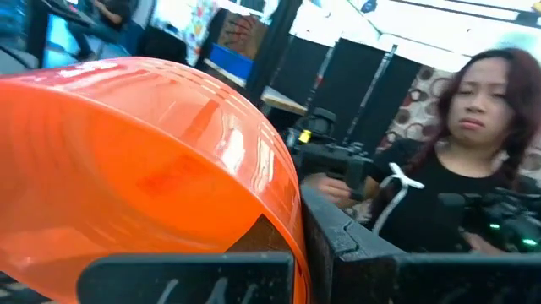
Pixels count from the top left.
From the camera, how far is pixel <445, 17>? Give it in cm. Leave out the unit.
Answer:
332.4
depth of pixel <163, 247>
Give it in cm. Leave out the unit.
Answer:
13.1
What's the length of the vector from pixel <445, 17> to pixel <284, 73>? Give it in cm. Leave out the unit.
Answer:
226.9
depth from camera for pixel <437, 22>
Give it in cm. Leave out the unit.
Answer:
337.0
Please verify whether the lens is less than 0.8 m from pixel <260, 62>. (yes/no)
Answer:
No
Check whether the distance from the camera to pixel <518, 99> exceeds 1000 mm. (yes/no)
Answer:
No
